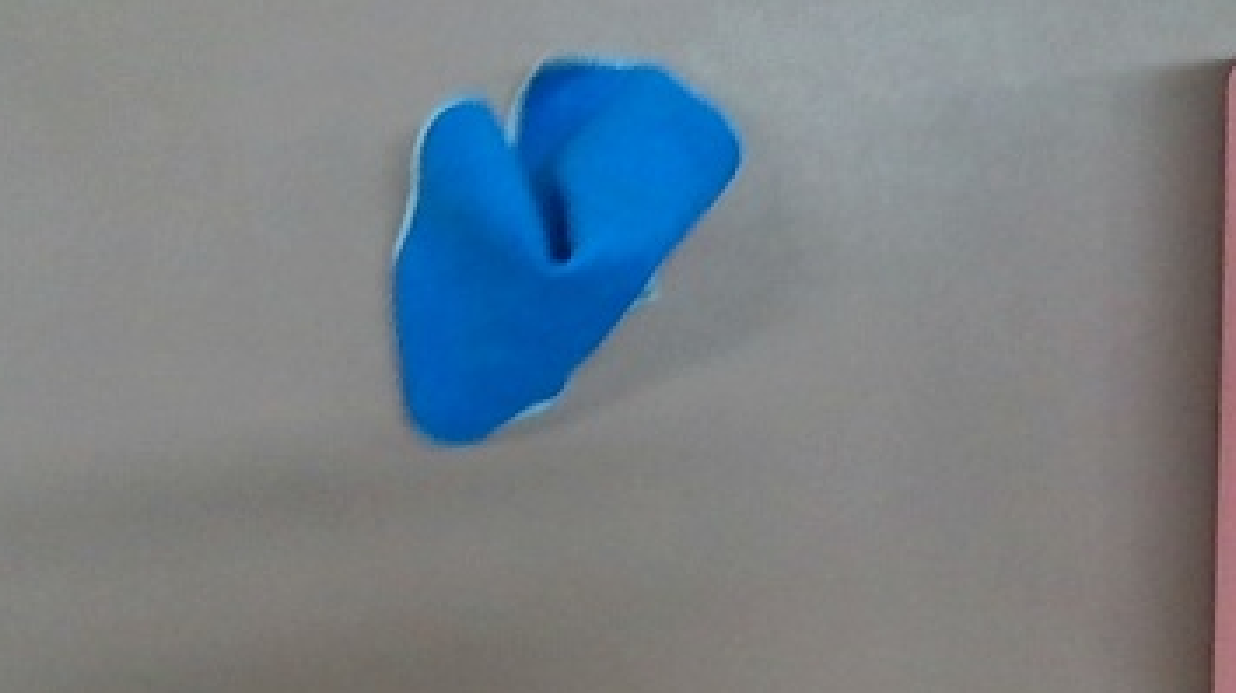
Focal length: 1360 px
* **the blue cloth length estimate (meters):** 0.17
